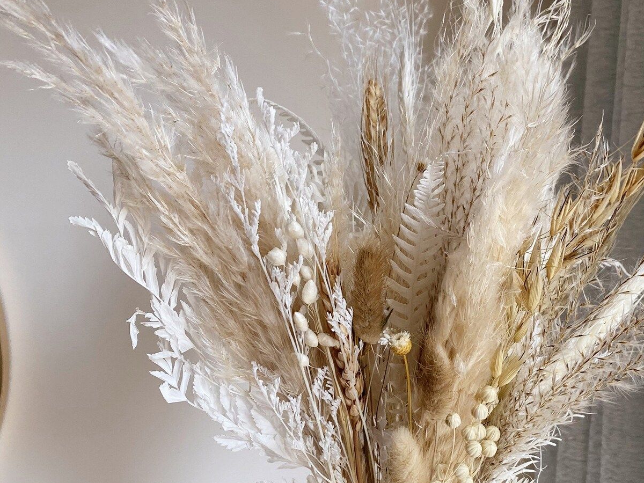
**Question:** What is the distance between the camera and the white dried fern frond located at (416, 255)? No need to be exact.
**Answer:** Close to 54 cm.

